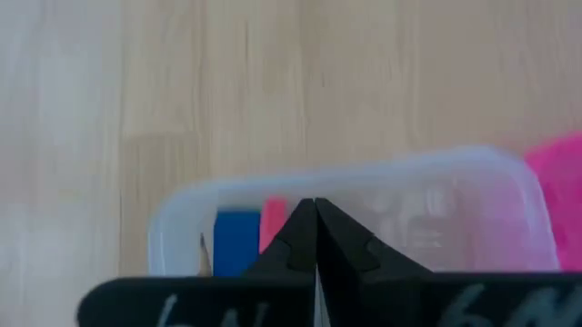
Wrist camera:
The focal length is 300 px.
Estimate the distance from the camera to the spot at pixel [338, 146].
~13.7cm.
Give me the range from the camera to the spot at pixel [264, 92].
~14.3cm.
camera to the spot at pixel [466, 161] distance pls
~13.1cm.
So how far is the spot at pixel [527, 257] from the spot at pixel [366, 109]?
~9.4cm.
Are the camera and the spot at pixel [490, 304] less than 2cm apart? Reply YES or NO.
NO.
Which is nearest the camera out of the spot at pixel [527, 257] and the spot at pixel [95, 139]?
The spot at pixel [527, 257].
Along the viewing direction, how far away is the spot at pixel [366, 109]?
~13.7cm.
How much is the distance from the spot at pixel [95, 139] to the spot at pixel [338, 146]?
~12.2cm.
